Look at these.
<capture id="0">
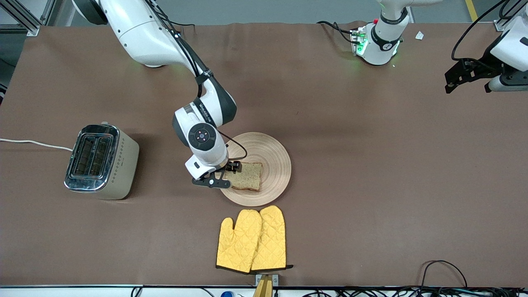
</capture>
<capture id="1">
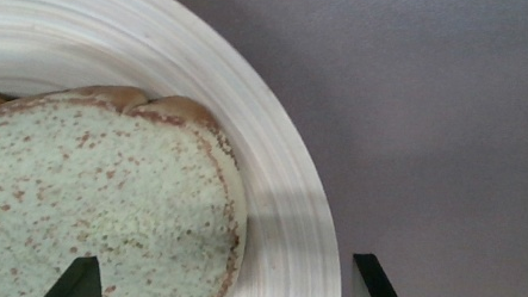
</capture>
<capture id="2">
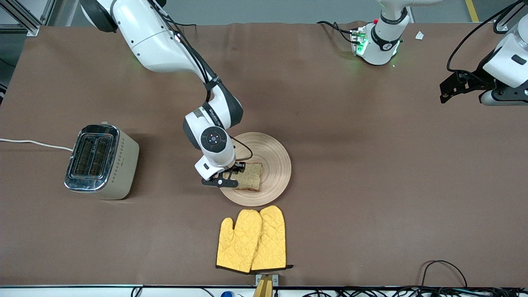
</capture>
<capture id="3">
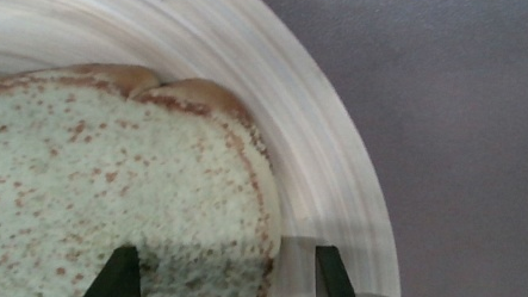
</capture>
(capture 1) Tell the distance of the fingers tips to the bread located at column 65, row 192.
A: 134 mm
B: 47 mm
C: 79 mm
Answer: C
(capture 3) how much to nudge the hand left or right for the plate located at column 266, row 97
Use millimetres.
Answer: 14 mm to the right
